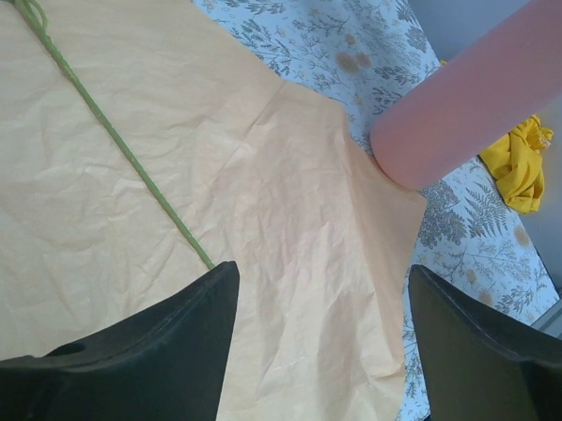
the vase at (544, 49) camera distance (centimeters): 37.9
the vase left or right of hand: right
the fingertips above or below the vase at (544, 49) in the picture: below
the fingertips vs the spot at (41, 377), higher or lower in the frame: higher
